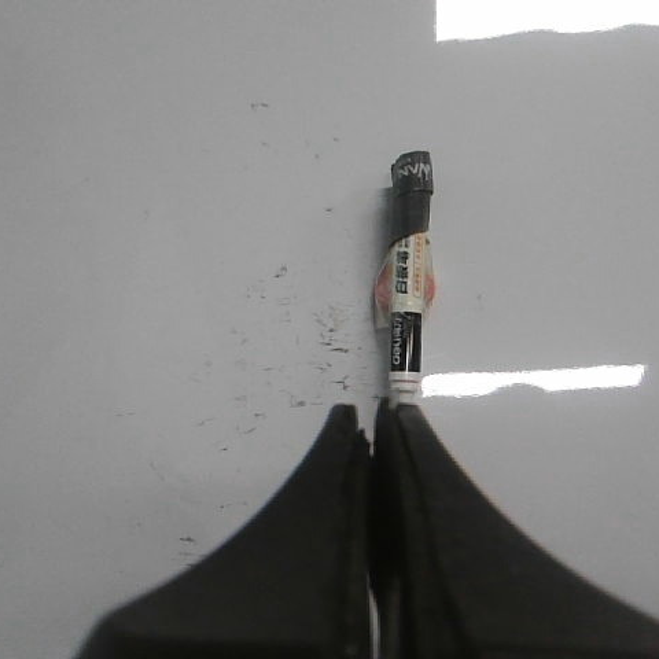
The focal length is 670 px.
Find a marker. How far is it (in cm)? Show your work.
Position in the image: (407, 284)
Opposite edges: (378, 278), (433, 278)
Apparent size = 433 - 378 = 55 px
Real size ~ 2.7 cm
Distance from the camera = focal length * real size / apparent size = 670 * 2.7 / 55 = 32.9 cm
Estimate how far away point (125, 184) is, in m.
0.35
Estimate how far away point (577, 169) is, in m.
0.35
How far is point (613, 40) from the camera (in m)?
0.37
